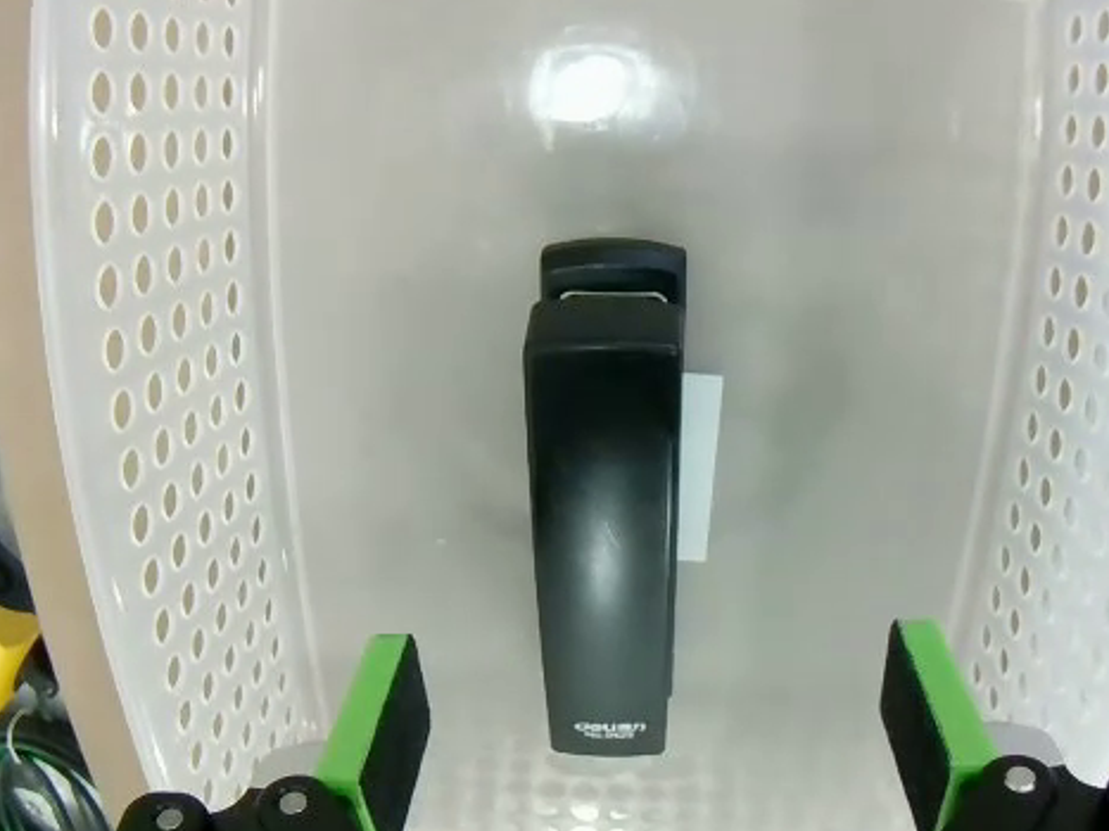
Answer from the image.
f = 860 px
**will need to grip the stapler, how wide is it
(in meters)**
0.028

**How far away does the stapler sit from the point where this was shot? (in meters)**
0.169

